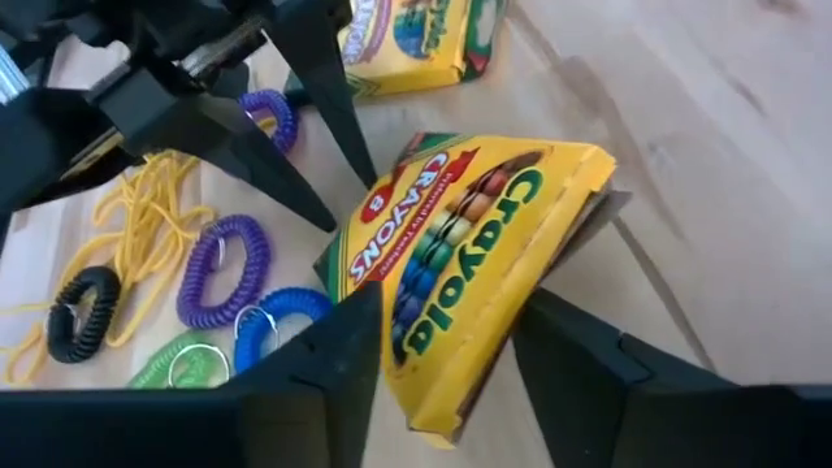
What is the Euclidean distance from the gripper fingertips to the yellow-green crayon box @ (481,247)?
1.9 cm
